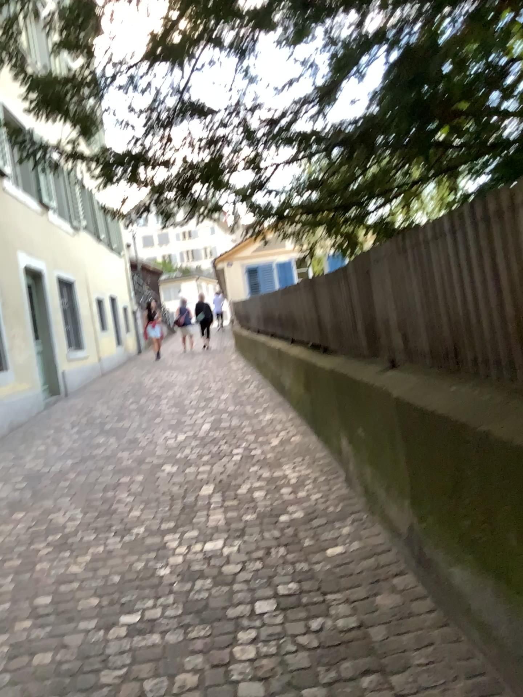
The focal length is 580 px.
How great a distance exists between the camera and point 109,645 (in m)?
2.31

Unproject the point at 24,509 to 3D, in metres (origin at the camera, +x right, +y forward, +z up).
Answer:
(-1.60, 3.93, -1.14)

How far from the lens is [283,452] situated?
14.8ft

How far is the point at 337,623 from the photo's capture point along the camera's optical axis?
237 centimetres

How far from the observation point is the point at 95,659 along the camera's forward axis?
2.20 m

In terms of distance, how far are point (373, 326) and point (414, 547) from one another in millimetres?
1155

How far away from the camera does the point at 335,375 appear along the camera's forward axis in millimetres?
3736

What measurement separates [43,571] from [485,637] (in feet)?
7.32

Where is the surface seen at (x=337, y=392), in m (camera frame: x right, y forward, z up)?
(0.50, 3.71, -0.33)

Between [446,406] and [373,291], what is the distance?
1.14 m

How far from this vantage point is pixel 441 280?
7.18 ft

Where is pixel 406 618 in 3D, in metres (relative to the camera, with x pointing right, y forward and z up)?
(0.58, 2.31, -1.11)

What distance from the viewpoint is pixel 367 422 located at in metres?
3.05

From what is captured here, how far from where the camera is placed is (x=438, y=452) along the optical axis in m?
2.12

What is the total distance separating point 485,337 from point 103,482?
315 centimetres

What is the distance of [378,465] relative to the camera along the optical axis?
2.94 metres
